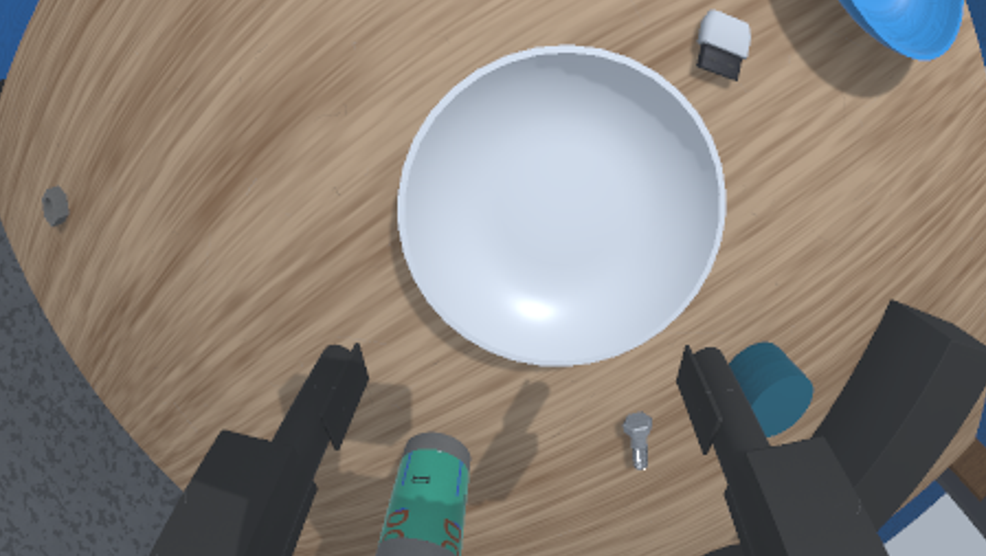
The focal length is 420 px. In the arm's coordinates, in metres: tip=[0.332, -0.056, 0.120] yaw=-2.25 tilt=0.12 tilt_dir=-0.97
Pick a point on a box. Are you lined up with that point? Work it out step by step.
Box: pixel (903, 405)
Going straight down, the gripper lands at: (519, 252)
Gap right in the picture ≈ 0.244 m
Gap up in the picture ≈ -0.091 m
Picture right, in the arm's axes = (cos(yaw), sin(yaw)) = (cos(-2.25), sin(-2.25)) = (-0.628, -0.778)
Picture up, in the arm's axes = (-sin(yaw), cos(yaw)) = (0.778, -0.628)
Move = gap right × picture right + gap up × picture up = 0.244 × (-0.628, -0.778) + (-0.091) × (0.778, -0.628) = (-0.224, -0.133) m
Goal = tip + move = (0.332, -0.056) + (-0.224, -0.133) = (0.108, -0.189) m
Length of the move = √((-0.224)² + (-0.133)²) = 0.261 m
Lined up (within 0.02 m)? 0.261 ≥ 0.02, so no
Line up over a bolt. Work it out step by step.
Bolt: pixel (637, 431)
Going straight down, the gripper lands at: (519, 252)
Gap right in the picture ≈ 0.066 m
Gap up in the picture ≈ -0.106 m
Picture right, in the arm's axes = (cos(yaw), sin(yaw)) = (cos(-2.25), sin(-2.25)) = (-0.628, -0.778)
Picture up, in the arm's axes = (-sin(yaw), cos(yaw)) = (0.778, -0.628)
Move = gap right × picture right + gap up × picture up = 0.066 × (-0.628, -0.778) + (-0.106) × (0.778, -0.628) = (-0.124, 0.015) m
Goal = tip + move = (0.332, -0.056) + (-0.124, 0.015) = (0.208, -0.041) m
Length of the move = √((-0.124)² + 0.015²) = 0.125 m
Lined up already (within 0.02 m)? 0.125 ≥ 0.02, so no
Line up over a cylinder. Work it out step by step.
Cylinder: pixel (771, 385)
Going straight down, the gripper lands at: (519, 252)
Gap right in the picture ≈ 0.132 m
Gap up in the picture ≈ -0.065 m
Picture right, in the arm's axes = (cos(yaw), sin(yaw)) = (cos(-2.25), sin(-2.25)) = (-0.628, -0.778)
Picture up, in the arm's axes = (-sin(yaw), cos(yaw)) = (0.778, -0.628)
Move = gap right × picture right + gap up × picture up = 0.132 × (-0.628, -0.778) + (-0.065) × (0.778, -0.628) = (-0.133, -0.062) m
Goal = tip + move = (0.332, -0.056) + (-0.133, -0.062) = (0.199, -0.118) m
Length of the move = √((-0.133)² + (-0.062)²) = 0.147 m
Lined up already (within 0.02 m)? 0.147 ≥ 0.02, so no
